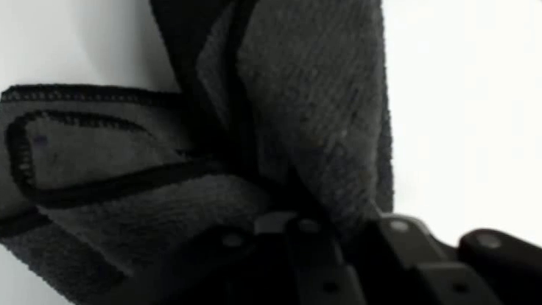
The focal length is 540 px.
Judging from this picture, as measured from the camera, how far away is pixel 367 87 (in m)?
0.129

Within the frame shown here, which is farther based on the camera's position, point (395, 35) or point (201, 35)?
point (395, 35)

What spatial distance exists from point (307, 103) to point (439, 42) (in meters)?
0.105

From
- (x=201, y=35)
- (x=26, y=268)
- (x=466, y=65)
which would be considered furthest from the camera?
(x=466, y=65)

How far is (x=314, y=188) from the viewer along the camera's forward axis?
0.432ft

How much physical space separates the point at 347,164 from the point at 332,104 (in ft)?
0.047

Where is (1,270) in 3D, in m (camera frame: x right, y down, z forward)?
(-0.098, 0.043, 0.189)

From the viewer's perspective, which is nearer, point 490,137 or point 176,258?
point 176,258

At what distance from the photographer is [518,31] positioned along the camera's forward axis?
0.214 metres

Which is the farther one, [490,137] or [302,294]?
[490,137]

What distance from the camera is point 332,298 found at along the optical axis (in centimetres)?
9.6

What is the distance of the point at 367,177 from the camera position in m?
0.131

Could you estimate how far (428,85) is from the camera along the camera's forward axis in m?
0.209

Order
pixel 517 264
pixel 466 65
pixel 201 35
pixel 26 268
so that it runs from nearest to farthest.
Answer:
pixel 517 264 → pixel 201 35 → pixel 26 268 → pixel 466 65

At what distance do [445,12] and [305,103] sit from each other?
112mm

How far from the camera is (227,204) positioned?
0.483 feet

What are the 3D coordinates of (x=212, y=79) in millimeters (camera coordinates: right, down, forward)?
(-17, -20, 150)

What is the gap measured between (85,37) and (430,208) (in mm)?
143

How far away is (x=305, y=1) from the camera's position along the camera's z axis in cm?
12.7

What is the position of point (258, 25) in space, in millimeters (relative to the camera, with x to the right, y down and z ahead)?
(-3, -31, 131)

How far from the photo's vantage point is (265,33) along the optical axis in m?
0.130

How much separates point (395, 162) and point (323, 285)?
0.114 metres
